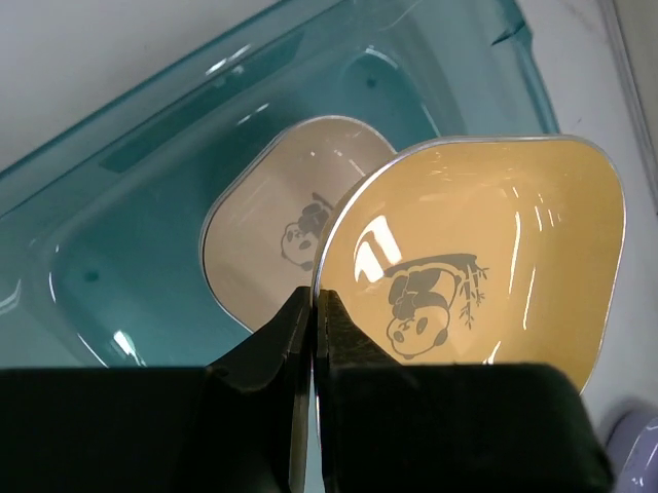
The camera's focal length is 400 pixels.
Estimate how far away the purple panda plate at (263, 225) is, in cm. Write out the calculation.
True size: about 13.4 cm
Edges: (221, 305), (344, 117)
Apparent size = sqrt((344 - 221)^2 + (305 - 117)^2) = 225 px
Distance from the camera = focal length * true size / apparent size = 400 * 13.4 / 225 = 23.8 cm
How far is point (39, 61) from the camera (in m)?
0.225
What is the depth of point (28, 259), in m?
0.236
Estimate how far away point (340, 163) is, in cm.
26.4
